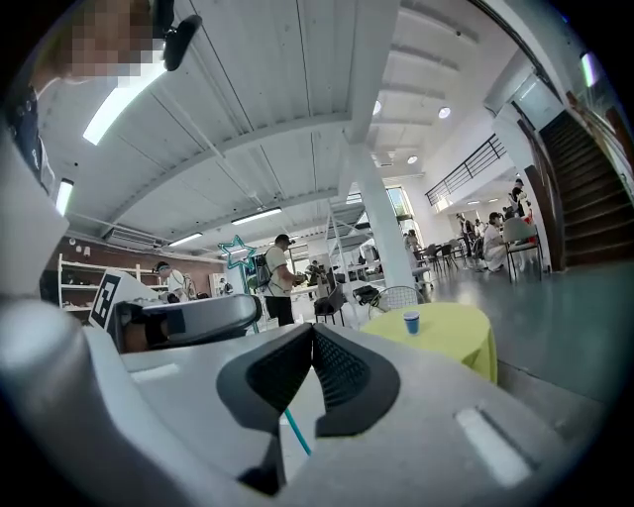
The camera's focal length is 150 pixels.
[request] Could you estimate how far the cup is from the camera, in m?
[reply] ~0.50 m.
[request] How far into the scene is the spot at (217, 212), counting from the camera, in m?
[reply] ~3.10 m.
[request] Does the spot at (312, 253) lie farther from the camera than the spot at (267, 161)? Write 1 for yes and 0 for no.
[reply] 1
